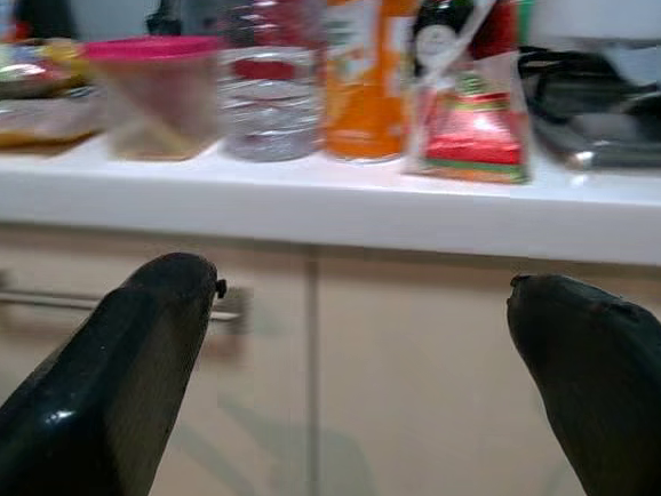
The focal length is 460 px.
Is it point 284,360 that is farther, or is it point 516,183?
point 284,360

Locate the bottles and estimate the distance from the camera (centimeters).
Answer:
(264,72), 26.0 centimeters

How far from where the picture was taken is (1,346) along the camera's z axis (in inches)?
13.74

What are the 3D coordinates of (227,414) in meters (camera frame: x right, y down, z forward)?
(-0.078, 0.125, 0.350)

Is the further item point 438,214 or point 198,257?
point 438,214

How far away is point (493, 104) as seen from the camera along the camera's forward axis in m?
0.239

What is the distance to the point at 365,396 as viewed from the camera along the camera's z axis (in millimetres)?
319

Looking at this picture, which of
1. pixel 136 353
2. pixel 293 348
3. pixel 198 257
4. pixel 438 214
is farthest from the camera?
pixel 293 348

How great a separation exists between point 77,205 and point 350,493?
29.3cm

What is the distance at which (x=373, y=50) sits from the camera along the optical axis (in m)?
0.251

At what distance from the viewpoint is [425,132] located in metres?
0.250

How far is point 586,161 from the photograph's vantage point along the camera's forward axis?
25.2 centimetres

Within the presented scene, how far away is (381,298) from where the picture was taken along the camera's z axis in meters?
0.279

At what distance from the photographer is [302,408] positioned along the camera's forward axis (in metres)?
0.335

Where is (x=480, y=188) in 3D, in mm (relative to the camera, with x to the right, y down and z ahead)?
(76, -31, 234)

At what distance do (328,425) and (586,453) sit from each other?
0.280 metres

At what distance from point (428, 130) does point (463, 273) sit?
0.268ft
